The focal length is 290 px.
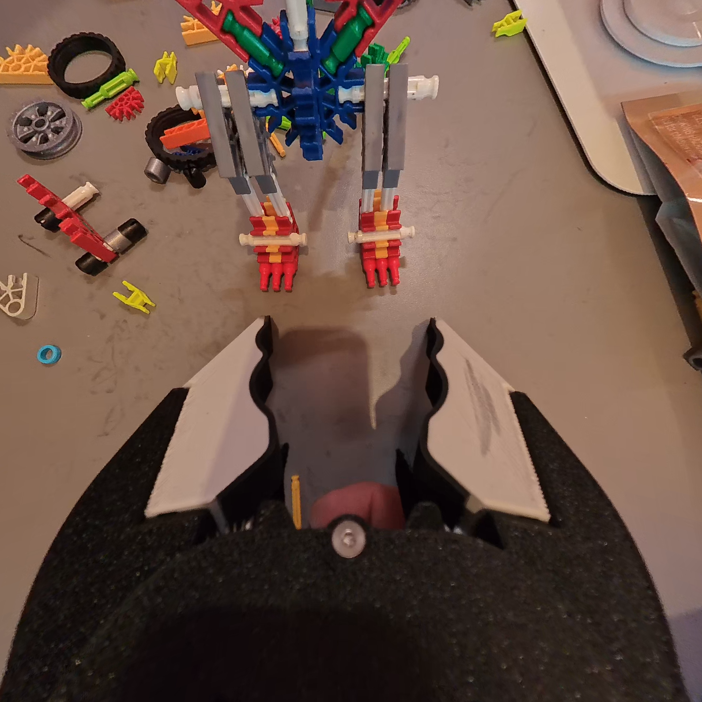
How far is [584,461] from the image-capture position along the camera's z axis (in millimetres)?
137

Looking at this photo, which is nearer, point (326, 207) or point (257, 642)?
point (257, 642)

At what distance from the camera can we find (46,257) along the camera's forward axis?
0.538 feet

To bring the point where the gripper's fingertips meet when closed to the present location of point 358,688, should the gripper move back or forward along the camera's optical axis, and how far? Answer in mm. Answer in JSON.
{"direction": "back", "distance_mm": 115}

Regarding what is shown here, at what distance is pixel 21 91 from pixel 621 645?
0.356 meters

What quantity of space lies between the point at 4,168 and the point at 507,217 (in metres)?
0.296

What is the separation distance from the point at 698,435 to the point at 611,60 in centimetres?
22.0

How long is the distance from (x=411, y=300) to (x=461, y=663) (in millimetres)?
136

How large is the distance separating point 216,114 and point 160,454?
10.8cm

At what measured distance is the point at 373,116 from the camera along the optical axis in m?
0.099

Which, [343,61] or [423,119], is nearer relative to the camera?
[343,61]

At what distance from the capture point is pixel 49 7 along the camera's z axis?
0.659 ft

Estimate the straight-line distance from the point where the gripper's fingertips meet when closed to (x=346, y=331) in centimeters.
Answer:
0.6

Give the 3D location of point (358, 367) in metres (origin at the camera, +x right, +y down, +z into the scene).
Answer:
(0.004, 0.008, 0.149)

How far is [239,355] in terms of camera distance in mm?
104

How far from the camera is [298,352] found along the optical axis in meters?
0.151

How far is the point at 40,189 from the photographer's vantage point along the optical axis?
14.7 cm

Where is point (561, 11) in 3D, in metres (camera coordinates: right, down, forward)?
(0.134, -0.216, 0.187)

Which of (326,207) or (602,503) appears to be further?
(326,207)

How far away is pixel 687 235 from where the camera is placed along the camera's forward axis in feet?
0.493

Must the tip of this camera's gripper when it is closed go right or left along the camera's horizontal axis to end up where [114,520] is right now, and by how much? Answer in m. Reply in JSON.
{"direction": "left", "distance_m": 0.047}

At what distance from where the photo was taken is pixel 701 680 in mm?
119

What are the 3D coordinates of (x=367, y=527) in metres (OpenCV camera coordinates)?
(0.003, 0.033, 0.054)

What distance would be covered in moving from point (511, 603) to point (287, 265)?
0.147m

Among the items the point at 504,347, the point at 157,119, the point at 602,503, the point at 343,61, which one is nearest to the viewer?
the point at 602,503

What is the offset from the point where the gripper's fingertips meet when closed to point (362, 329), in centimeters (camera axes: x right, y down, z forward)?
(0.5, 0.4, 0.0)

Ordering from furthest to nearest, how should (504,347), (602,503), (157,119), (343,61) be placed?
(157,119), (504,347), (343,61), (602,503)
